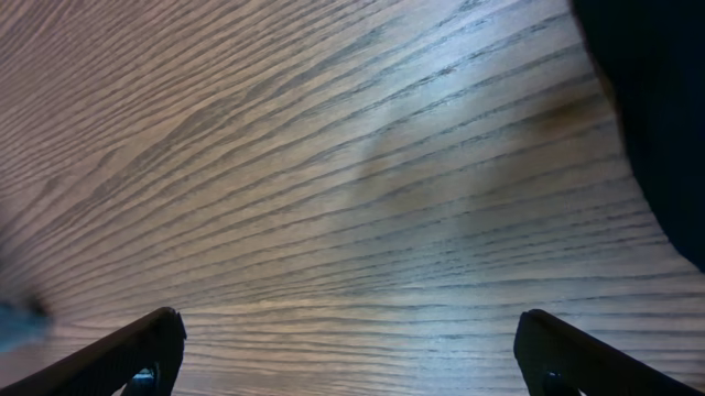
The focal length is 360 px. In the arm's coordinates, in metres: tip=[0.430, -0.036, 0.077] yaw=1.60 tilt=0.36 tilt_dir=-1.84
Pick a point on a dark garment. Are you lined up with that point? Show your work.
Dark garment: at (644, 33)
Going straight down, the gripper lands at: (410, 216)
Offset right in the image ~ 0.071 m
Offset up in the image ~ 0.076 m
Image right, in the arm's axes = (cos(yaw), sin(yaw)) = (cos(1.60), sin(1.60)) = (-0.029, 1.000)
Image up, in the arm's axes = (-sin(yaw), cos(yaw)) = (-1.000, -0.029)
Move = offset right * image right + offset up * image up = 0.071 * (-0.029, 1.000) + 0.076 * (-1.000, -0.029) = (-0.078, 0.069) m
New position = tip + move = (0.430, -0.036) + (-0.078, 0.069) = (0.352, 0.033) m
Distance to move = sqrt((-0.078)**2 + 0.069**2) = 0.104 m
Lined up (within 0.02 m)? 0.104 >= 0.02, so no
